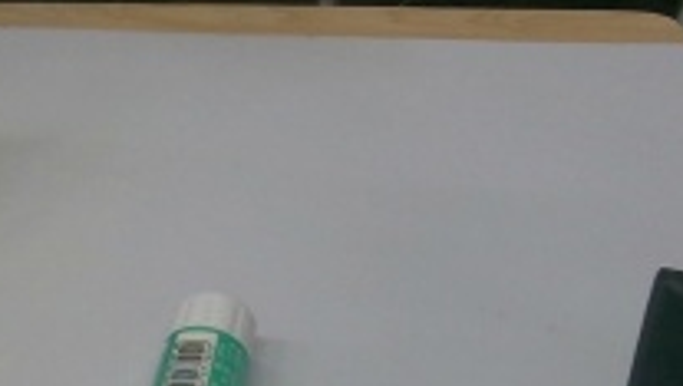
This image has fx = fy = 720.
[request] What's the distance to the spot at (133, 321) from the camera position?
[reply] 224 mm
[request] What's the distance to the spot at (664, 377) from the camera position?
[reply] 84 mm
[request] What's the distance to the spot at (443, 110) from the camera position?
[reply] 340 mm
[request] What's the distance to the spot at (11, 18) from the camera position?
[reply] 510 mm
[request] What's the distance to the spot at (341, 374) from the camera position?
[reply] 210 mm
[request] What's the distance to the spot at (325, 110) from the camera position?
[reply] 342 mm
